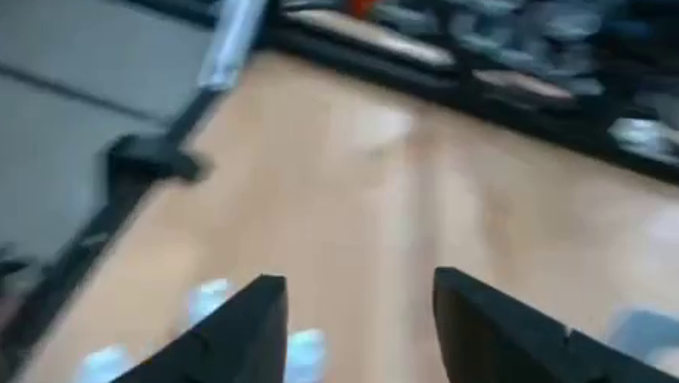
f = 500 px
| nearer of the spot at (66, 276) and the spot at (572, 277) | spot at (66, 276) |
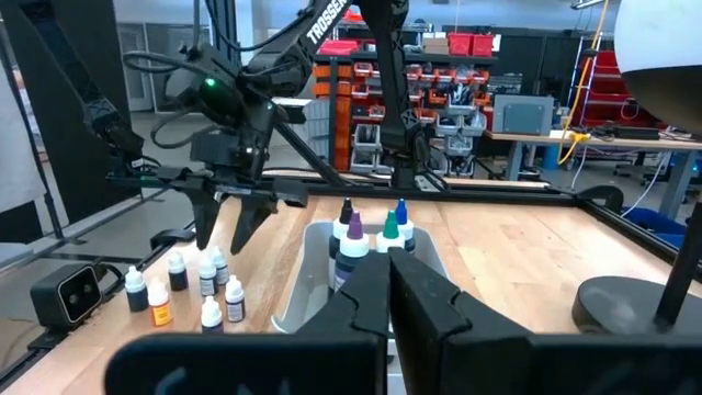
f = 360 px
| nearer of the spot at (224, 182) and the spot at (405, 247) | spot at (405, 247) |
